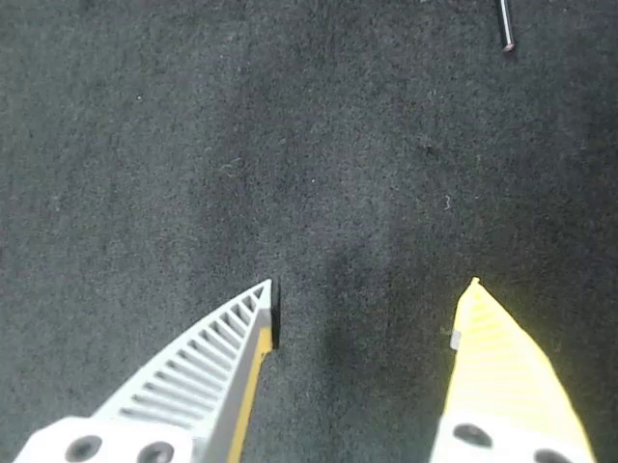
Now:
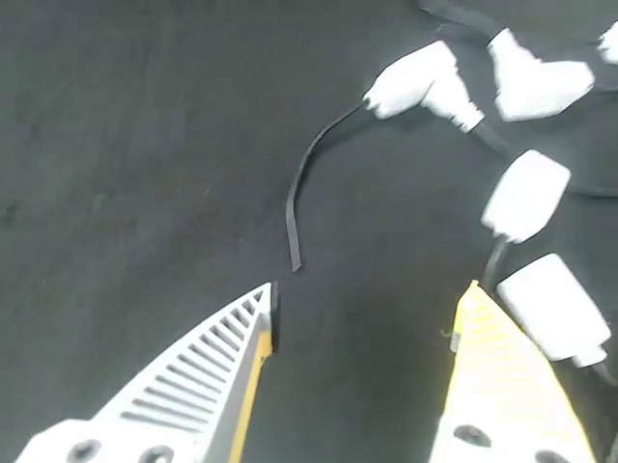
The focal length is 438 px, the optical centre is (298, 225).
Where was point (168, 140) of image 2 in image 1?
out of view
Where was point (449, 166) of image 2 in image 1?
out of view
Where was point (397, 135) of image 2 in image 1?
out of view
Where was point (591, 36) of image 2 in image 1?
out of view
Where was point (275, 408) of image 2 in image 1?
[468, 244]
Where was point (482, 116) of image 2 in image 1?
out of view
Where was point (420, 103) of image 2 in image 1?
out of view
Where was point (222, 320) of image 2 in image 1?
on the gripper
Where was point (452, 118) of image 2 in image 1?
out of view
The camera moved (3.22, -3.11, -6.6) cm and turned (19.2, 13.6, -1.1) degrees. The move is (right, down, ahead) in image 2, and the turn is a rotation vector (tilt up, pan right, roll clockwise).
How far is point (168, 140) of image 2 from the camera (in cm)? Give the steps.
Match in image 1: out of view, so can't triangulate
Estimated depth ≈ 27.1 cm
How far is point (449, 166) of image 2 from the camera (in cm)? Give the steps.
Match in image 1: out of view, so can't triangulate
Estimated depth ≈ 28.5 cm
